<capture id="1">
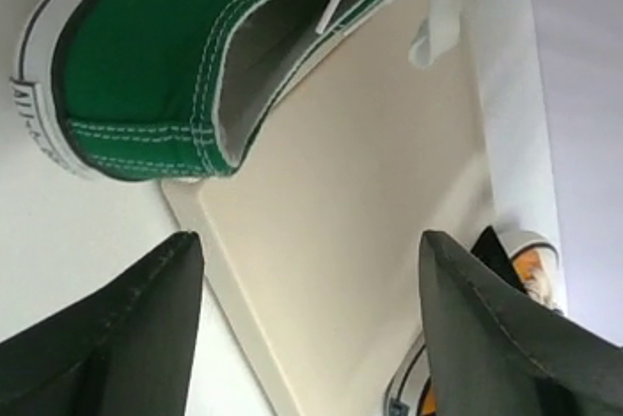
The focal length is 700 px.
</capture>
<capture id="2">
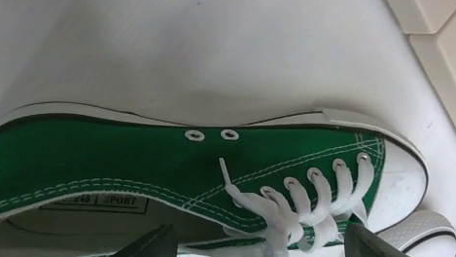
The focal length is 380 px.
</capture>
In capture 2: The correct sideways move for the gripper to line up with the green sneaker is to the left.
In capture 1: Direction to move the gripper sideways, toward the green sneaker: left.
